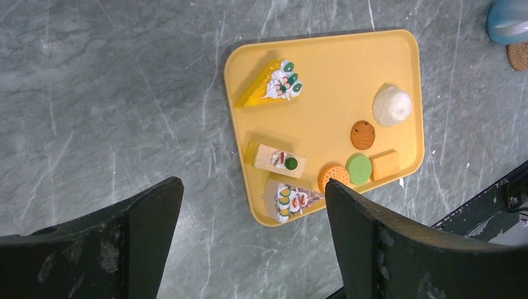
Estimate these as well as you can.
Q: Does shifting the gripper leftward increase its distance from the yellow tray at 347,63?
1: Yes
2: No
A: 1
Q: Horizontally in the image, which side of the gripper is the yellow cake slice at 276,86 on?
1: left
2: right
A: 2
